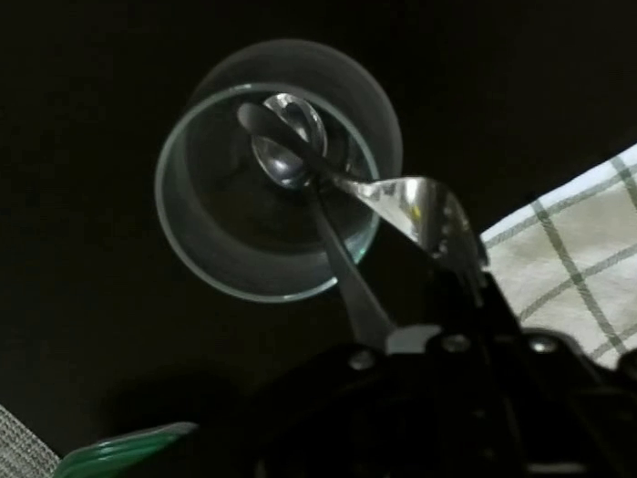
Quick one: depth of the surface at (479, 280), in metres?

0.159 metres

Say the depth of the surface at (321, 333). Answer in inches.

13.4 inches

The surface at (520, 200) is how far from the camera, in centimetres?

31.2 centimetres

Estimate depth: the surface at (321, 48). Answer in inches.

11.6 inches

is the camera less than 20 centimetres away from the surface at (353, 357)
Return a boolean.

true

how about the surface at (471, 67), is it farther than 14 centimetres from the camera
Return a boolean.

true

